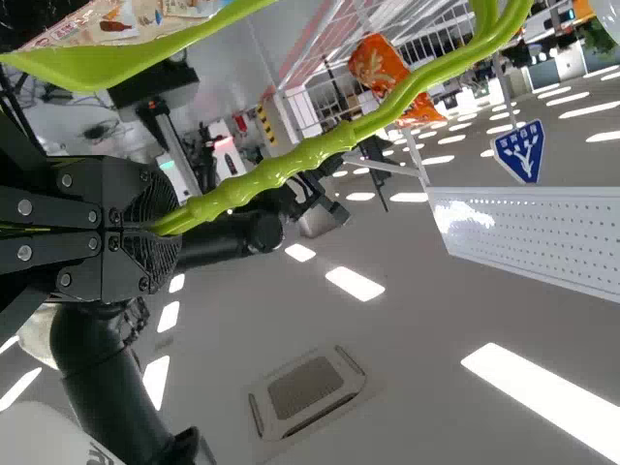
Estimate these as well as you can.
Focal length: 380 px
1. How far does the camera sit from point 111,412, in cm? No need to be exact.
approximately 44 centimeters
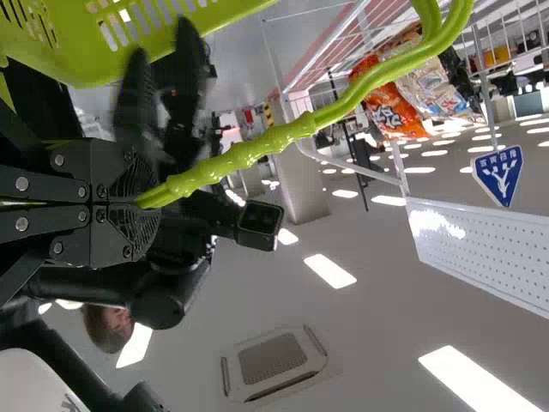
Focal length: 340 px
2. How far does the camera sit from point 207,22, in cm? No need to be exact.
approximately 37 centimeters
